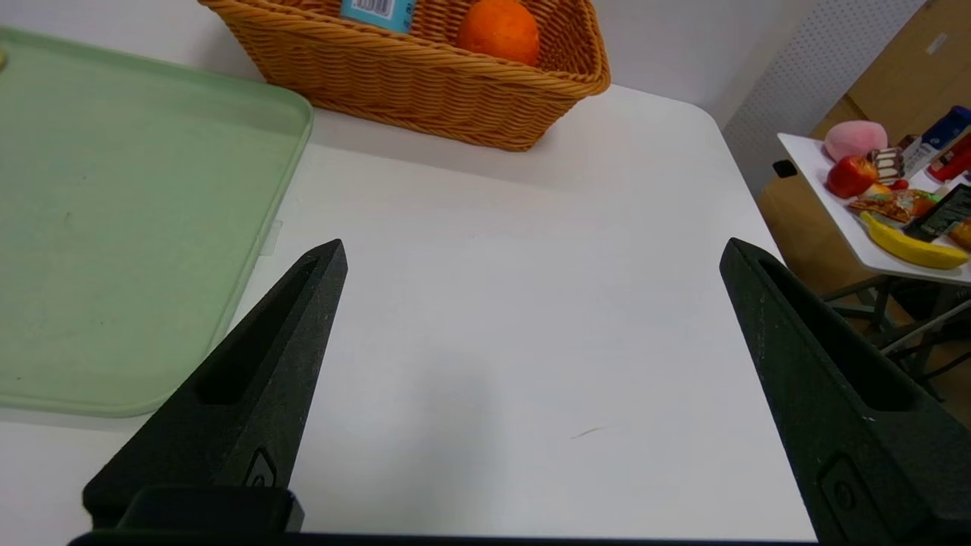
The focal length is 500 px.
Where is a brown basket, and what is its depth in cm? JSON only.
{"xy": [372, 73], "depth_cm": 36.1}
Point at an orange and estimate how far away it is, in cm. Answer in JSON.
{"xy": [497, 29], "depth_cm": 39.5}
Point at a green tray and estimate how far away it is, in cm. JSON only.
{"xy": [153, 146], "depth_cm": 33.0}
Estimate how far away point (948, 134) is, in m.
1.011
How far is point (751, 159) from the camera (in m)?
1.447
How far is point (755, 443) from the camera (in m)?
0.298
